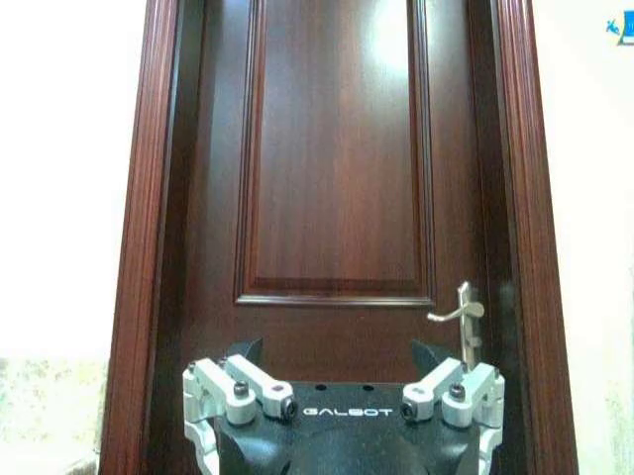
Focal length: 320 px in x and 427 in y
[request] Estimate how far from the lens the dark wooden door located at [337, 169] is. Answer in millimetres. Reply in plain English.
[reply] The depth of the dark wooden door located at [337, 169] is 753mm.
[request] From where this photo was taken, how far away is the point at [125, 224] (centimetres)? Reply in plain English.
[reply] Seen from the camera, the point at [125, 224] lies at a depth of 63.2cm.
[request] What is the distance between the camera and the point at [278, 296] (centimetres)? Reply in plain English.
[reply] The camera sees the point at [278, 296] at a depth of 70.6cm.
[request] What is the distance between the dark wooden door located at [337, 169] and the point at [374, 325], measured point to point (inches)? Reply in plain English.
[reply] The dark wooden door located at [337, 169] and the point at [374, 325] are 11.0in apart.
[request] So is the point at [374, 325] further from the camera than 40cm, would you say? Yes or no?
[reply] Yes.
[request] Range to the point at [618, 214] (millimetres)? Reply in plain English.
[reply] The estimated depth of the point at [618, 214] from the camera is 612mm.
